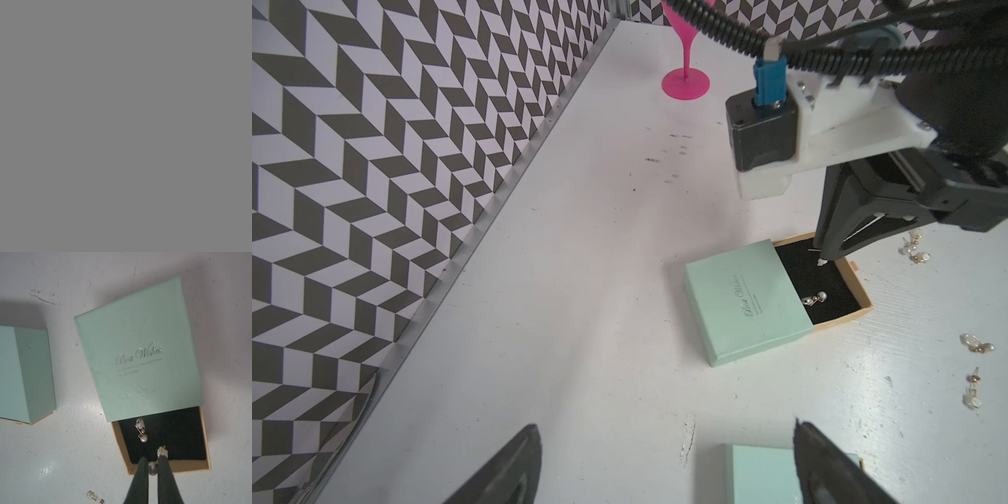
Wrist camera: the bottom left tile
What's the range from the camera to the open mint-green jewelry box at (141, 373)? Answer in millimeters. It's roughly 125 millimeters from the lens.
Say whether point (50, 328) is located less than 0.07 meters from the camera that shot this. no
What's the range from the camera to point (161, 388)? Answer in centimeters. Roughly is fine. 12 centimeters, roughly.
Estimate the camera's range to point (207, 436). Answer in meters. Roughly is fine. Roughly 0.15 meters.
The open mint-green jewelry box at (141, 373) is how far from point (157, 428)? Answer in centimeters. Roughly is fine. 7 centimeters or so.
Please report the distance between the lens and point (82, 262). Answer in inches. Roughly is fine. It's 6 inches away.
